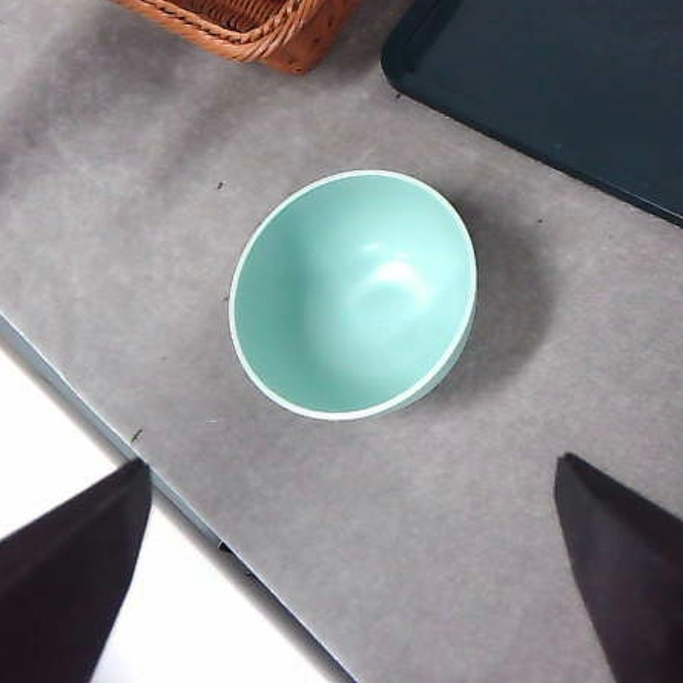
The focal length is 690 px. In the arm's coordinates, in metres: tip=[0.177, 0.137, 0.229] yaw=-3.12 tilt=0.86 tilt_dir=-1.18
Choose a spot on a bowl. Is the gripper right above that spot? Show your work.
Bowl: pixel (355, 293)
Going straight down, the gripper lands at: (534, 561)
Gap right in the picture ≈ -0.077 m
Gap up in the picture ≈ 0.135 m
Picture right, in the arm's axes = (cos(yaw), sin(yaw)) = (cos(-3.12), sin(-3.12)) = (-1.000, -0.022)
Picture up, in the arm's axes = (-sin(yaw), cos(yaw)) = (0.022, -1.000)
Move = gap right × picture right + gap up × picture up = -0.077 × (-1.000, -0.022) + 0.135 × (0.022, -1.000) = (0.080, -0.133) m
Goal = tip + move = (0.177, 0.137) + (0.080, -0.133) = (0.257, 0.004) m
Distance to move = √(0.080² + (-0.133)²) = 0.155 m
Lined up (within 0.02 m)? 0.155 ≥ 0.02, so no
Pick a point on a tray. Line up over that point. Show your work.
Tray: pixel (633, 75)
Going straight down, the gripper lands at: (534, 561)
Gap right in the picture ≈ 0.074 m
Gap up in the picture ≈ 0.231 m
Picture right, in the arm's axes = (cos(yaw), sin(yaw)) = (cos(-3.12), sin(-3.12)) = (-1.000, -0.022)
Picture up, in the arm's axes = (-sin(yaw), cos(yaw)) = (0.022, -1.000)
Move = gap right × picture right + gap up × picture up = 0.074 × (-1.000, -0.022) + 0.231 × (0.022, -1.000) = (-0.069, -0.233) m
Goal = tip + move = (0.177, 0.137) + (-0.069, -0.233) = (0.108, -0.096) m
Distance to move = √((-0.069)² + (-0.233)²) = 0.243 m
Already lined up (within 0.02 m)? 0.243 ≥ 0.02, so no
